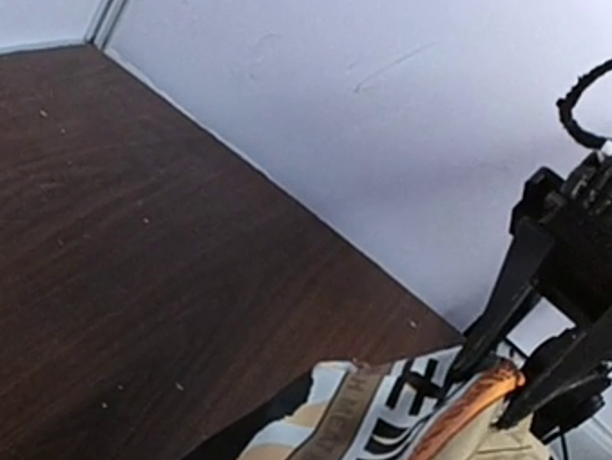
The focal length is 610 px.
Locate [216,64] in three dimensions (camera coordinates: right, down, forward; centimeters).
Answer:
(-12.7, -23.8, 84.8)

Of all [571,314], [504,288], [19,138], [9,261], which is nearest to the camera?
[504,288]

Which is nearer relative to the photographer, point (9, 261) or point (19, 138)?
point (9, 261)

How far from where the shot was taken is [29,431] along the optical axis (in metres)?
0.339

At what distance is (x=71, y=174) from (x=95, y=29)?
0.400m

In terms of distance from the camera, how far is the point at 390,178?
0.803 m

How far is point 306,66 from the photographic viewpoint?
803mm

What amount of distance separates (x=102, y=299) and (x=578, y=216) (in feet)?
1.175

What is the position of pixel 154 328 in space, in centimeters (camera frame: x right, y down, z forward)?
(-12.2, 7.7, 47.5)

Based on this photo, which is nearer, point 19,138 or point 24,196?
point 24,196

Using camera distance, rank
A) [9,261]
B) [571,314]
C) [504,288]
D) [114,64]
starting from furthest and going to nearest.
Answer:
[114,64] > [9,261] > [571,314] > [504,288]

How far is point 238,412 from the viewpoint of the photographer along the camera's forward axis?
45.1 centimetres

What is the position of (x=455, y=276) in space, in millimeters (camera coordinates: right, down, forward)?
(201, 60, 801)

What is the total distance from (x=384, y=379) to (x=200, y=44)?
2.273ft

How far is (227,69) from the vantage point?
84.4 centimetres

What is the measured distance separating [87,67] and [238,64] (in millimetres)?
207

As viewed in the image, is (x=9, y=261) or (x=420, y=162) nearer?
(x=9, y=261)

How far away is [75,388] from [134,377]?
1.97 inches

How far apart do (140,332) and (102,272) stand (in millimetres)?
66

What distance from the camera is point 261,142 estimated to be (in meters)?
0.854

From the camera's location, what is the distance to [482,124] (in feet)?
2.436

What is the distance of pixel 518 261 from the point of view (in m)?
0.263

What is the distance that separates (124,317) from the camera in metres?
0.465
